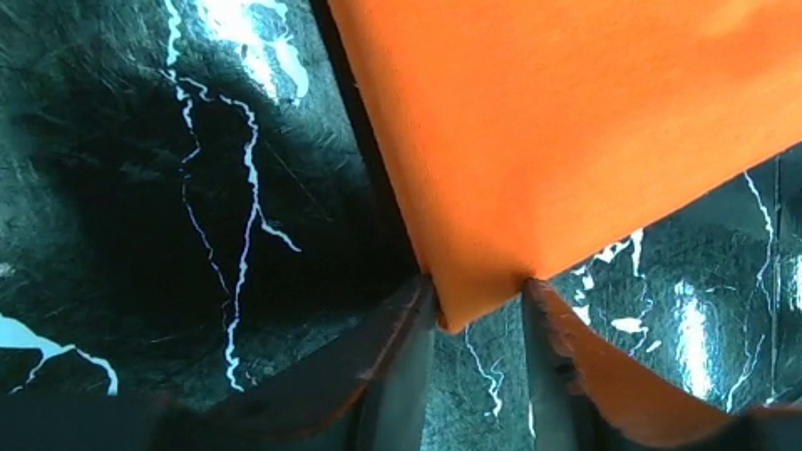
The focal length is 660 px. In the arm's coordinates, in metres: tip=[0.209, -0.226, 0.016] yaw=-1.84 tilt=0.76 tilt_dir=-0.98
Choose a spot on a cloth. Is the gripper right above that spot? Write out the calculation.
Cloth: pixel (600, 7)
Spot straight below the gripper: (473, 298)
Error right in the image ~ 0.026 m
Error up in the image ~ 0.064 m
Image right, in the arm's axes = (cos(yaw), sin(yaw)) = (cos(-1.84), sin(-1.84)) = (-0.266, -0.964)
Image up, in the arm's axes = (-sin(yaw), cos(yaw)) = (0.964, -0.266)
Move = error right * image right + error up * image up = 0.026 * (-0.266, -0.964) + 0.064 * (0.964, -0.266) = (0.055, -0.042) m
New position = tip + move = (0.209, -0.226) + (0.055, -0.042) = (0.264, -0.268) m
Length of the move = sqrt(0.055**2 + (-0.042)**2) = 0.069 m
Lined up (within 0.02 m)? 0.069 >= 0.02, so no
